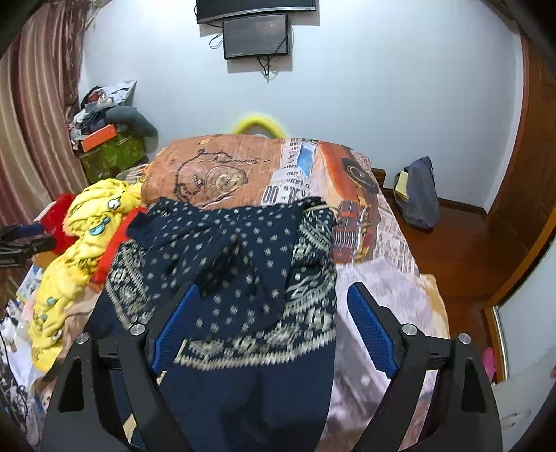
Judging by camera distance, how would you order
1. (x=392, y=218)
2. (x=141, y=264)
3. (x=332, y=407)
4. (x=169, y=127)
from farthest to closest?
1. (x=169, y=127)
2. (x=392, y=218)
3. (x=141, y=264)
4. (x=332, y=407)

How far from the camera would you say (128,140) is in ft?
4.245

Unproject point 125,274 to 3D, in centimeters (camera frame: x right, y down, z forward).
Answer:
(-28.8, 8.8, 34.8)

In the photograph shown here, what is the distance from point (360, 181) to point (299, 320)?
19.38 inches

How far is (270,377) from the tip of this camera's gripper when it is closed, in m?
0.165

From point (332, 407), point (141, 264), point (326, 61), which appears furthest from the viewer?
point (326, 61)

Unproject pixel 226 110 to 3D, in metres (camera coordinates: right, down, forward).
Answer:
(-0.304, -0.817, 1.286)

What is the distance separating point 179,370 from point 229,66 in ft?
4.941

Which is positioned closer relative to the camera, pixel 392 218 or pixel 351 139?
pixel 392 218

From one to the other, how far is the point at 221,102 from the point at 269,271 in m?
1.360

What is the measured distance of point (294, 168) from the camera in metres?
0.567

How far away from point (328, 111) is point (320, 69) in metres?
0.290

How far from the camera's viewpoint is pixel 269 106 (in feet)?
4.042

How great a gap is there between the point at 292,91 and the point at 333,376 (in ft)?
4.589

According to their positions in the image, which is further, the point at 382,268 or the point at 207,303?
the point at 382,268

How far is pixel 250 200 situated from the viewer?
51.3 centimetres

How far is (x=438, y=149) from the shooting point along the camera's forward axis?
44.46 inches

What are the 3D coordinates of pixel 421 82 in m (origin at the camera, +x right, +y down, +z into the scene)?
(0.964, -0.944, 0.869)

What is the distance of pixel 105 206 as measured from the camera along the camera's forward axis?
47.9 cm

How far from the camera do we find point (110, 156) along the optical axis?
3.785 feet

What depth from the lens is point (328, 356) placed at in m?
0.228

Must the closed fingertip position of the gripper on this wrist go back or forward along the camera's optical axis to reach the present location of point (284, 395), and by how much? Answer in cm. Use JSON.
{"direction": "forward", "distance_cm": 6.6}

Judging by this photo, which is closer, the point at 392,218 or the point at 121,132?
the point at 392,218

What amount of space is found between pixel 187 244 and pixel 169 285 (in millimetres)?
77

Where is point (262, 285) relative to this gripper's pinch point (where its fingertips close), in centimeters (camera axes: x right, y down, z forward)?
(-1.4, 4.3, 17.2)

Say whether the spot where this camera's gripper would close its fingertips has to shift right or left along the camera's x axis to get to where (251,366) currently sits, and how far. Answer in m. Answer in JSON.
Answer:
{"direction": "left", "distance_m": 0.026}

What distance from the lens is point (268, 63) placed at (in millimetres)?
1025
